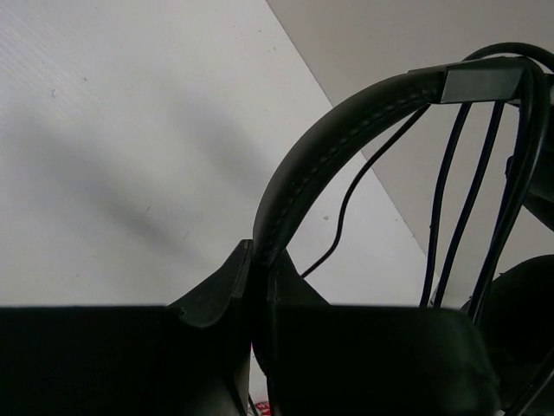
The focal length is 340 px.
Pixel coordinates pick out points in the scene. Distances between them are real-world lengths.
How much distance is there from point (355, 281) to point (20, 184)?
1.930 ft

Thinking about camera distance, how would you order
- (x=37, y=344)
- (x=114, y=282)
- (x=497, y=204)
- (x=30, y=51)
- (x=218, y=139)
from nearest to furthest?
(x=37, y=344) < (x=30, y=51) < (x=114, y=282) < (x=218, y=139) < (x=497, y=204)

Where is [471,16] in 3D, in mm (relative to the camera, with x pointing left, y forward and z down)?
(-190, 328, -190)

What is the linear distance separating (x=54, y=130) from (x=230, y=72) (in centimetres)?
22.1

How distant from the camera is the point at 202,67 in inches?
16.66

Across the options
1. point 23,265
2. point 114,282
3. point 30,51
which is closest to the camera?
point 30,51

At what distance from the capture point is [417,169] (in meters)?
0.586

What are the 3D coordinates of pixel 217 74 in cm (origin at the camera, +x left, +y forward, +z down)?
(7.7, 43.7, -17.7)

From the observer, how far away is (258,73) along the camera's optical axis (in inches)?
18.66

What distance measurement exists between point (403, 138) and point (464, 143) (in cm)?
9.2

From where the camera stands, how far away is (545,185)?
0.123 m

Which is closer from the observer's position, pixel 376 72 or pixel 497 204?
pixel 376 72

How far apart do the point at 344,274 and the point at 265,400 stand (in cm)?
27.4

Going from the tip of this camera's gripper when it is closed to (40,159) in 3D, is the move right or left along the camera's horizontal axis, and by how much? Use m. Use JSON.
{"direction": "left", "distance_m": 0.231}

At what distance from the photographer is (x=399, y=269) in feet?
2.658

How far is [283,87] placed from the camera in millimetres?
504

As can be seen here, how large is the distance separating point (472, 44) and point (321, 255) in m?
0.395

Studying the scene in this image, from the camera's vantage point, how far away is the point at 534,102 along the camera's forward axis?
10.2 cm

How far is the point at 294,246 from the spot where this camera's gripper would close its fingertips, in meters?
0.435

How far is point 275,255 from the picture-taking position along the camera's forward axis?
10.9 centimetres

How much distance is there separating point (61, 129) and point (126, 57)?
10.4 cm

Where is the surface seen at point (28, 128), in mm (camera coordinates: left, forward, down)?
(242, 326, -80)

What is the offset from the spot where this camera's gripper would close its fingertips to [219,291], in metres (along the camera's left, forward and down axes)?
(0.009, -0.062, 0.004)

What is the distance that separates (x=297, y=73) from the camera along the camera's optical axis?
0.515m

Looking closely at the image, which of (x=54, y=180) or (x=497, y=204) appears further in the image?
(x=497, y=204)

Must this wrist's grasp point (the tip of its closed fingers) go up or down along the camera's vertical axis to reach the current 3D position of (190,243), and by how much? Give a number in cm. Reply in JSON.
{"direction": "down", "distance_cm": 2.6}
